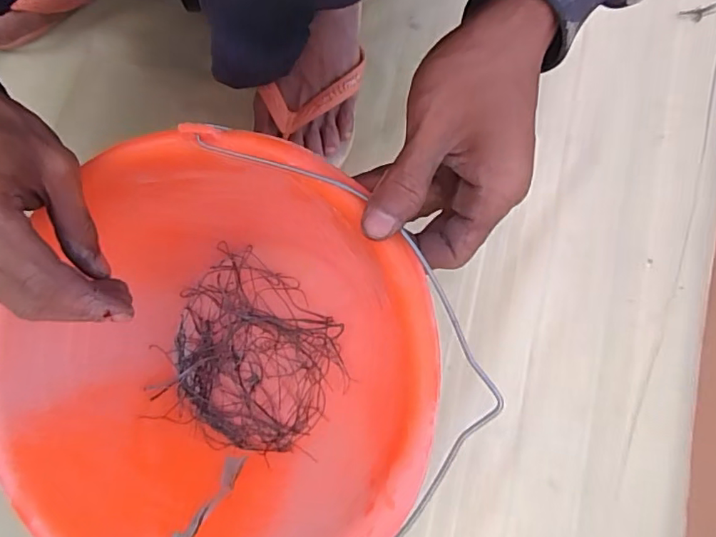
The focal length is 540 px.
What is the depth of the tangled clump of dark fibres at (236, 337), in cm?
41.3
